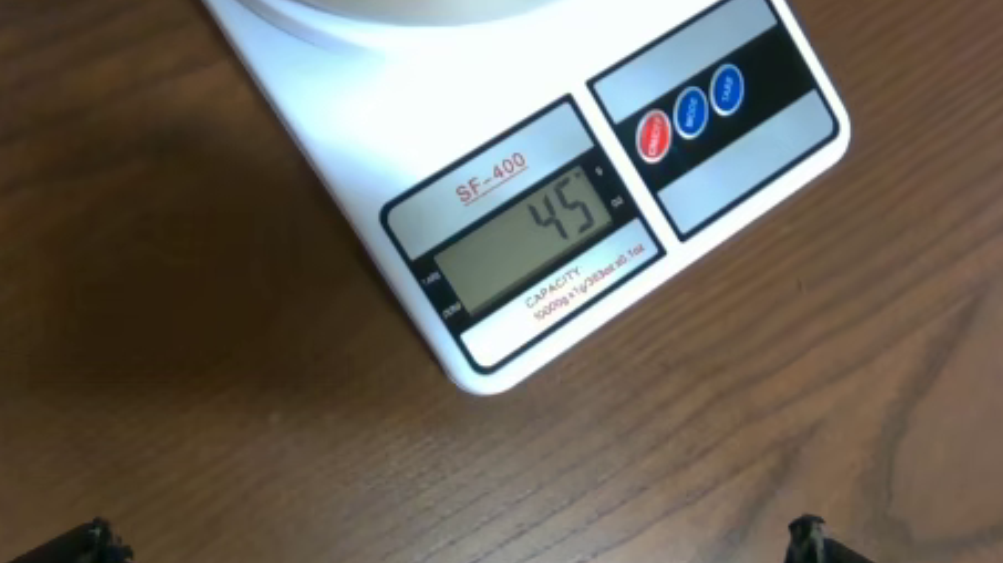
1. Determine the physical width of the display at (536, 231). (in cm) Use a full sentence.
The display at (536, 231) is roughly 2.0 cm across.
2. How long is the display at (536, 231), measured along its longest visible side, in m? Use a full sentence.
The physical length of the display at (536, 231) comes to roughly 0.051 m.
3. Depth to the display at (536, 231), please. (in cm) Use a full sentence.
Seen from the camera, the display at (536, 231) lies at a depth of 20.6 cm.
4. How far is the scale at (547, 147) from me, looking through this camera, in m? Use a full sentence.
The camera is separated from the scale at (547, 147) by 0.207 m.
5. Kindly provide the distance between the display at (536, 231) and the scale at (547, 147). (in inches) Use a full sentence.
A string stretched from the display at (536, 231) to the scale at (547, 147) would measure 1.0 in.
